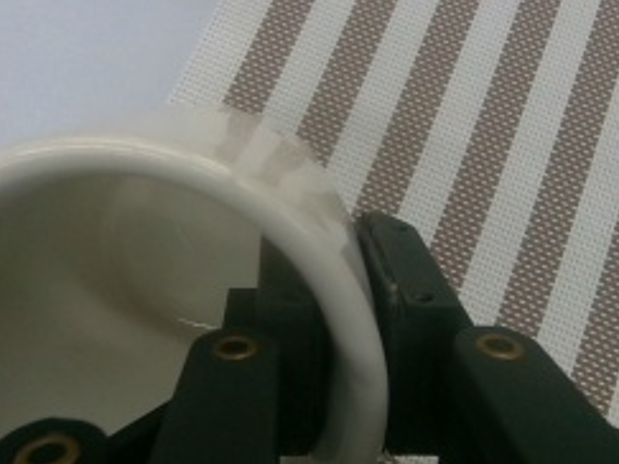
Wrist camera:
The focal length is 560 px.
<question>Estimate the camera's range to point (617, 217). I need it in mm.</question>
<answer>156 mm</answer>
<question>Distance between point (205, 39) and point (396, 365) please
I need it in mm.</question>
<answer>118 mm</answer>
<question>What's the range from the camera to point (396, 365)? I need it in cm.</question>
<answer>7.6 cm</answer>
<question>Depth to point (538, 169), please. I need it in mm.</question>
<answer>157 mm</answer>
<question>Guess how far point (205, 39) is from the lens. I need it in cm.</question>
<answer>15.8 cm</answer>
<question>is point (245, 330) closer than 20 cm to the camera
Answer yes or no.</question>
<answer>yes</answer>
